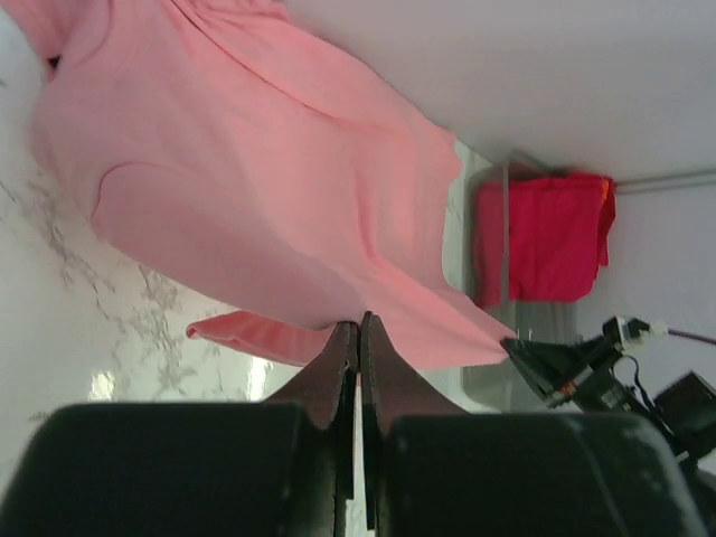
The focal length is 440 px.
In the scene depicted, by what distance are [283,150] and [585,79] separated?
0.367m

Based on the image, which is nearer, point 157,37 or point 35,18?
point 35,18

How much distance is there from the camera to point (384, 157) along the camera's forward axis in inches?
21.65

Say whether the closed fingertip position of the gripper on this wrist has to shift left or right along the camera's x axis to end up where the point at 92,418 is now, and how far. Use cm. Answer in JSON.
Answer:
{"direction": "left", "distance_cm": 1.9}

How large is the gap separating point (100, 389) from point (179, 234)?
0.530ft

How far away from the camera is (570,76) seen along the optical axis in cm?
51.3

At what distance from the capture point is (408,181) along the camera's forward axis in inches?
23.03

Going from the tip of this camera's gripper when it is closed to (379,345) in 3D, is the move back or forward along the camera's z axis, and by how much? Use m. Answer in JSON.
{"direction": "back", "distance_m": 0.038}

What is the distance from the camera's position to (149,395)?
354 mm

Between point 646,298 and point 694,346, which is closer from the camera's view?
point 694,346

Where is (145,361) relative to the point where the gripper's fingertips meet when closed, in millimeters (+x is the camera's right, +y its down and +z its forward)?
(-175, 55, 203)

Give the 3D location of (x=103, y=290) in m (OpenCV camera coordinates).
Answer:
(-0.198, 0.015, 0.330)

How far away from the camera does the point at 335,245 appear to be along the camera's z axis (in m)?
0.486

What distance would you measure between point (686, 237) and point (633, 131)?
9.99 inches

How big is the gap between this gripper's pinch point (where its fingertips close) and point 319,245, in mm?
331

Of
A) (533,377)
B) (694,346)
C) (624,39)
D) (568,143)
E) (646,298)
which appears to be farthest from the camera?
(646,298)

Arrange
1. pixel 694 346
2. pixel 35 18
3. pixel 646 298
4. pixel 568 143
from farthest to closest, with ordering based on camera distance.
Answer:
pixel 646 298 > pixel 694 346 > pixel 568 143 > pixel 35 18

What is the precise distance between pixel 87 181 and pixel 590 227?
29.33 inches

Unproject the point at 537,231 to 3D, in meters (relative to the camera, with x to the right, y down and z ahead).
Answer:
(0.300, -0.069, 0.758)

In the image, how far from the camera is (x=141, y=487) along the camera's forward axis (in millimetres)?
30

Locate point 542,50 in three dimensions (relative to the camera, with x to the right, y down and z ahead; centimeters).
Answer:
(19.3, -23.9, 47.2)

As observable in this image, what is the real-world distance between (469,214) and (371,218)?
0.881ft

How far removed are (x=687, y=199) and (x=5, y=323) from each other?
93.7cm

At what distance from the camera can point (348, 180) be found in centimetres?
50.6

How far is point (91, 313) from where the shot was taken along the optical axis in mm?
324

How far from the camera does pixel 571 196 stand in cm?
75.5
